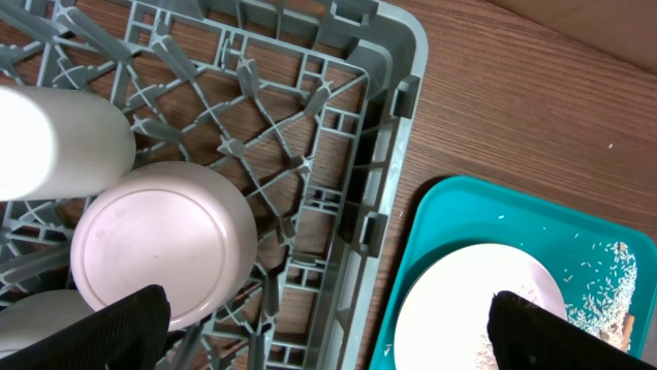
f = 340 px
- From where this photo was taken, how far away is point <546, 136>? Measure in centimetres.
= 36.0
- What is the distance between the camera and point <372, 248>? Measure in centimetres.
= 22.5
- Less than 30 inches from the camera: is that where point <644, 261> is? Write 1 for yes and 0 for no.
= 1
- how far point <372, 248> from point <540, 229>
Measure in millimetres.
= 238
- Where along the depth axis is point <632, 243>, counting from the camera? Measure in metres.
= 0.372
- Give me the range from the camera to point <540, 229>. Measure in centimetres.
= 35.6
